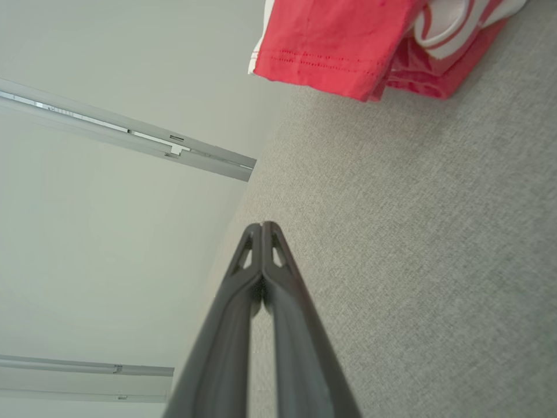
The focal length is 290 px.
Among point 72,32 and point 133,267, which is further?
point 133,267

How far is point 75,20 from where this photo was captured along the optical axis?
0.549 meters

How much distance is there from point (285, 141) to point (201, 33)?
448 mm

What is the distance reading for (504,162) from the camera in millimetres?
136

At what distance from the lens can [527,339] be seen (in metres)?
0.117

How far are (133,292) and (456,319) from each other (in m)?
1.042

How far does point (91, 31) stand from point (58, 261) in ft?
2.195

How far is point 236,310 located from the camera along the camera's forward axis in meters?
0.068

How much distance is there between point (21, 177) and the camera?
678mm

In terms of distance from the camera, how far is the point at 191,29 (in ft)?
2.007

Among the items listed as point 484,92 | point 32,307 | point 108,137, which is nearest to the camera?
point 484,92

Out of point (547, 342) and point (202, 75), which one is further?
point (202, 75)

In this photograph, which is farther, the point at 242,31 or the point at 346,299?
the point at 242,31

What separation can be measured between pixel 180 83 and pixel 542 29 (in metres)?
0.674

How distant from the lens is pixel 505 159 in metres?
0.136

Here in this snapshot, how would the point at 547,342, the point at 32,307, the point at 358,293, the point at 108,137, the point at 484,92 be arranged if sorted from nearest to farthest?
the point at 547,342 < the point at 484,92 < the point at 358,293 < the point at 108,137 < the point at 32,307

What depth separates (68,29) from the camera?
1.818 ft

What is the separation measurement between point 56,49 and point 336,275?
744 millimetres

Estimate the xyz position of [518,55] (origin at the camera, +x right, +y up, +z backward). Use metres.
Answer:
(0.114, 0.073, -0.140)

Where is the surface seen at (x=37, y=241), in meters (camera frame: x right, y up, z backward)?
(-0.712, -0.098, -0.778)

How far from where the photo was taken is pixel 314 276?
0.232 metres

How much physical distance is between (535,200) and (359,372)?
130mm

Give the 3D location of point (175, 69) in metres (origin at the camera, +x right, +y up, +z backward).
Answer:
(-0.238, 0.324, -0.646)
